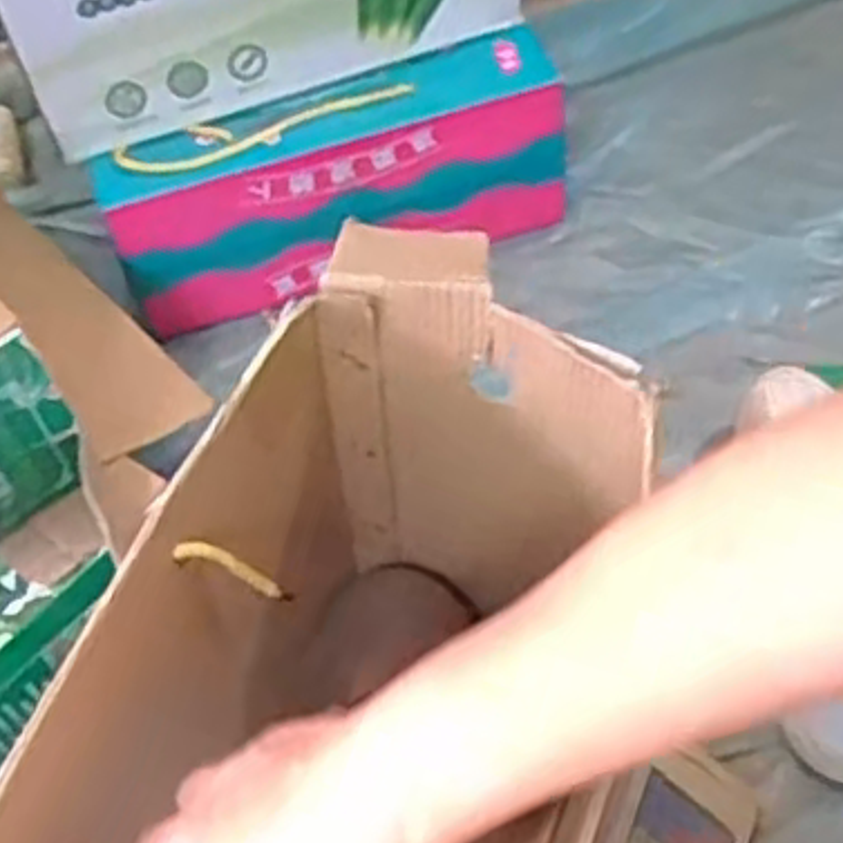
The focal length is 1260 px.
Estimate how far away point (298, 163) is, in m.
0.89
